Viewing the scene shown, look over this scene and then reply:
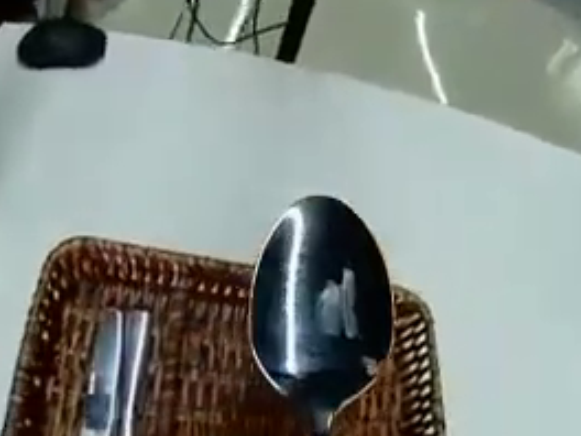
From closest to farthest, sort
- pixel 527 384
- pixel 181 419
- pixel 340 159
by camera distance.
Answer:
pixel 181 419 < pixel 527 384 < pixel 340 159

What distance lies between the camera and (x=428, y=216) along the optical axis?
0.427m

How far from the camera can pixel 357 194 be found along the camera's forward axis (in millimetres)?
421

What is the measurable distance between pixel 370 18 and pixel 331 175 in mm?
2316

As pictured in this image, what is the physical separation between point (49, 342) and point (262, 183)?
0.725ft

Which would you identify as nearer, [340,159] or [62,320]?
[62,320]

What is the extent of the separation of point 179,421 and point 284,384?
0.551 feet

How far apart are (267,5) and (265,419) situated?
2.352m

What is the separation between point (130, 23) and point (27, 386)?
195.9 centimetres

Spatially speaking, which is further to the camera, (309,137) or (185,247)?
(309,137)

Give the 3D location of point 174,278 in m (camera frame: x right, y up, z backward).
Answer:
(-0.076, -0.039, -0.297)

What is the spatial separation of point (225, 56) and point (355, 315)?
16.75 inches

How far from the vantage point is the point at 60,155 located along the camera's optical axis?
363mm

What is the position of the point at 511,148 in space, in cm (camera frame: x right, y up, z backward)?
(27.9, 9.0, -53.6)

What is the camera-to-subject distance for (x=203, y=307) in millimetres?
313

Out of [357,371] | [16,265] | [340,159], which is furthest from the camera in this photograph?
[340,159]

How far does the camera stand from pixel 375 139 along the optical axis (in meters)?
0.472

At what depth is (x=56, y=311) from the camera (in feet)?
0.879

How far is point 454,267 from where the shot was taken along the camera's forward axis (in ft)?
1.306

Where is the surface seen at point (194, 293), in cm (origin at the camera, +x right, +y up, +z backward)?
(-6.6, -5.1, -31.0)

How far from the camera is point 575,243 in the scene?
46.9 cm

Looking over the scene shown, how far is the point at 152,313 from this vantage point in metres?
0.300
